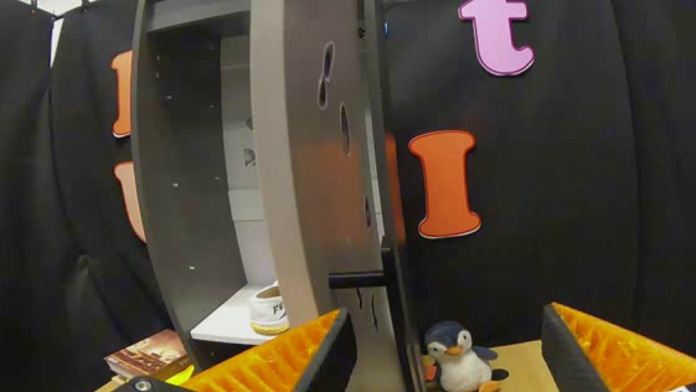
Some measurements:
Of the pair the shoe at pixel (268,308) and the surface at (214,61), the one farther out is the surface at (214,61).
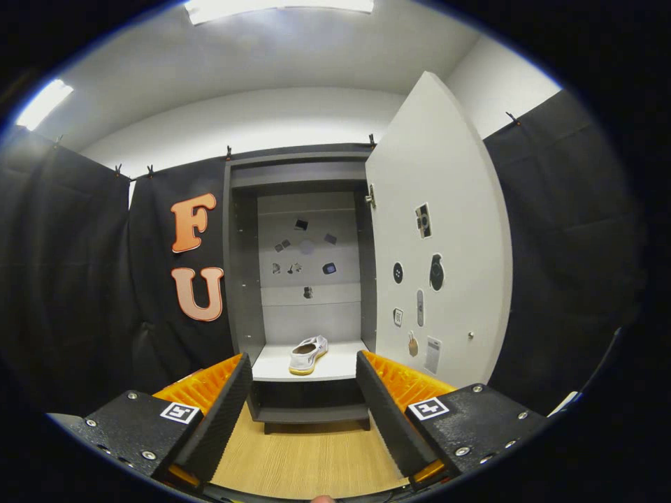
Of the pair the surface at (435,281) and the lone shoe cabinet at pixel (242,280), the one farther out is the lone shoe cabinet at pixel (242,280).
